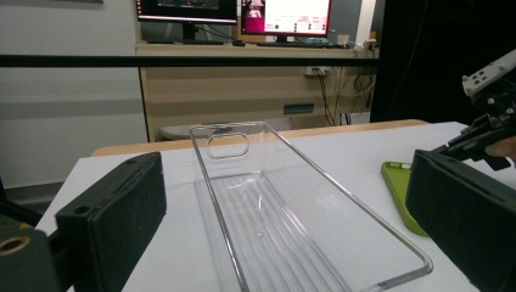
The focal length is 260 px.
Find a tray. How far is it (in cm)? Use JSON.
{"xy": [299, 240], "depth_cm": 25.1}
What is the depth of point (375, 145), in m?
0.491
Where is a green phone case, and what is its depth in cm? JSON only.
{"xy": [394, 169], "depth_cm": 38.9}
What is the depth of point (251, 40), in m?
1.879
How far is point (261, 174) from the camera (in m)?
0.364
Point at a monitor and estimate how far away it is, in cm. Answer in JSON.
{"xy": [281, 18], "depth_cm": 177.9}
